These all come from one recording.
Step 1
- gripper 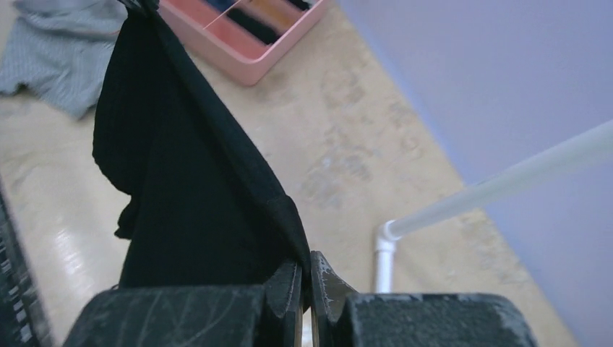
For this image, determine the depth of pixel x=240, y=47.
58.1cm
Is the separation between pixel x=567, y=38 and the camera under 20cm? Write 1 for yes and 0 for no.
0
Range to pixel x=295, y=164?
56.5cm
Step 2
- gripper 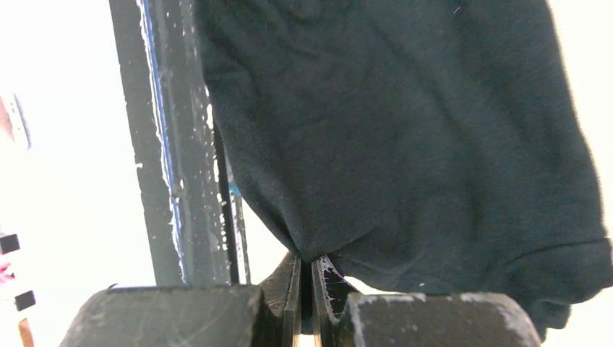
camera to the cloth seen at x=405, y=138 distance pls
18.0cm
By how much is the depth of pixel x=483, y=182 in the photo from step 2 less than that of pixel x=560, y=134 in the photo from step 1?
29.2cm
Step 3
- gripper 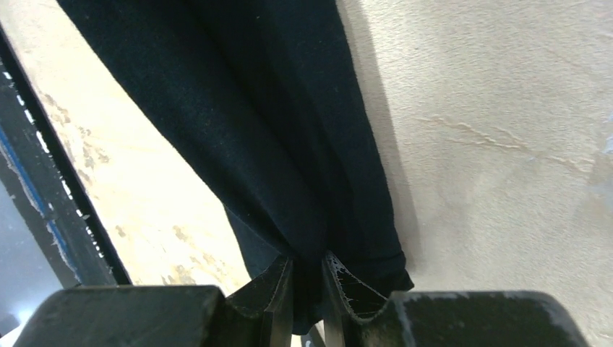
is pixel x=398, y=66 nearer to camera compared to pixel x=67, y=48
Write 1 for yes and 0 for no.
1
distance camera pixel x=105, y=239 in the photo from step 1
45.3cm
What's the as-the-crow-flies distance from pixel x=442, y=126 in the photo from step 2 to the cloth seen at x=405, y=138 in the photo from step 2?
2.1cm
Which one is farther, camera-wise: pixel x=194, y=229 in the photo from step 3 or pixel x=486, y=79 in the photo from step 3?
pixel x=194, y=229 in the photo from step 3
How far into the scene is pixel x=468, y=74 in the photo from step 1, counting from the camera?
55.4cm
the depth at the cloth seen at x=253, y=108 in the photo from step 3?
13.5cm
